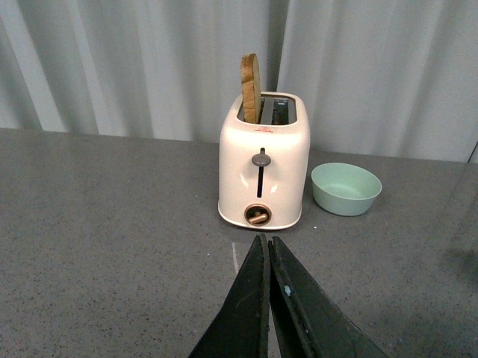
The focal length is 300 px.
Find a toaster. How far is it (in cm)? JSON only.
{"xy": [263, 156], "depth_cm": 36.6}
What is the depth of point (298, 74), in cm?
62.7
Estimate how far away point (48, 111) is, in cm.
74.6
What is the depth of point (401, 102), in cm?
63.0
